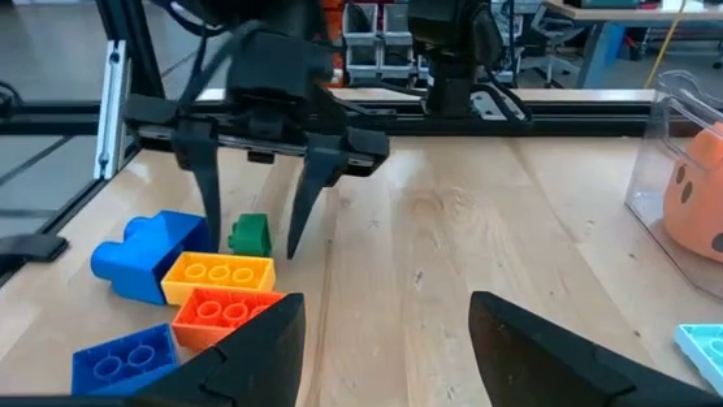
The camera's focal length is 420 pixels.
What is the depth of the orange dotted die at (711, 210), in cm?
29.1
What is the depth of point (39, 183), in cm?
208.6
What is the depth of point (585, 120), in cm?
49.5
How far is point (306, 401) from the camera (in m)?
0.22
